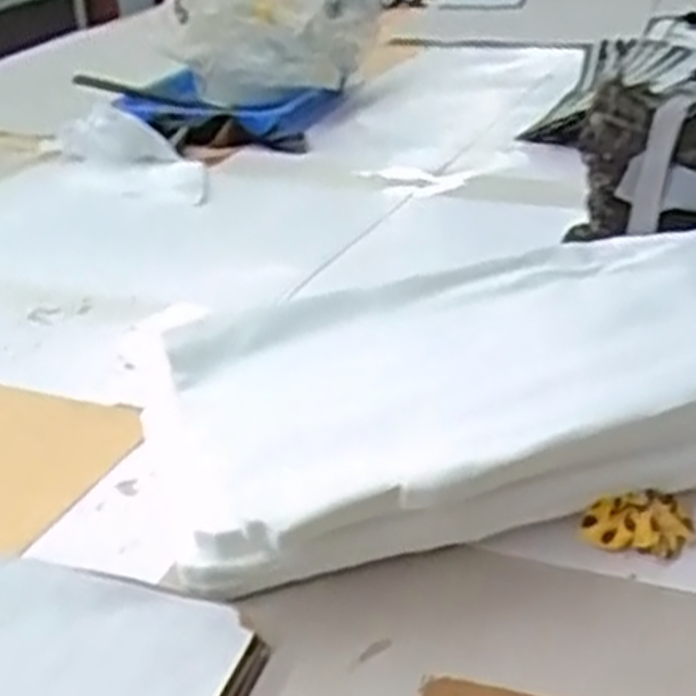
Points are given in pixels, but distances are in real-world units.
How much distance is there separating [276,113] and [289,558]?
0.747 meters

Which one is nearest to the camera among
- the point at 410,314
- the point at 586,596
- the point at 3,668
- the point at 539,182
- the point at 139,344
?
the point at 3,668

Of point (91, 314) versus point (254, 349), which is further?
point (91, 314)

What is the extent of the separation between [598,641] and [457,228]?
1.472ft

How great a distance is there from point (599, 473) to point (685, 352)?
8.3 cm

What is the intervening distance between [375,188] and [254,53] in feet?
0.807

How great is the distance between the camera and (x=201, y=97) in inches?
49.43

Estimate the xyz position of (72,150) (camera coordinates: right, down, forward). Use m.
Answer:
(-0.280, -0.201, 1.120)

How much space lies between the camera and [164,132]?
1110 mm

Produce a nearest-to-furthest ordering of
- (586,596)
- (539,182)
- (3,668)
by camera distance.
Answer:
(3,668)
(586,596)
(539,182)

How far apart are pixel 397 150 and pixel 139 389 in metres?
0.516

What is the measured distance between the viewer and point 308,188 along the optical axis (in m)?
1.025

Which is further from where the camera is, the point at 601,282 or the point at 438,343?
the point at 601,282

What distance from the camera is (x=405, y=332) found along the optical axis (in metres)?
0.583

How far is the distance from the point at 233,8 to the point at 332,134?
0.171m

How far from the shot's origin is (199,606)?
48.7cm

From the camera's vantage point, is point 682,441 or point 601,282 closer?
point 682,441

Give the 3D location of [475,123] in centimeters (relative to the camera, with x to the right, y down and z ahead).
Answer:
(14.9, -26.4, 132.2)

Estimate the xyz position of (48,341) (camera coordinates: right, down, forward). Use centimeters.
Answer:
(-21.1, -0.5, 76.9)

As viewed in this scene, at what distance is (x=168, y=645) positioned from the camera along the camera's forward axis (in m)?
0.466

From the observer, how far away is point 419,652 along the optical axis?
20.91 inches

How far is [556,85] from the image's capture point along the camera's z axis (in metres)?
1.302

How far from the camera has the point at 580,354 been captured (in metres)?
0.566
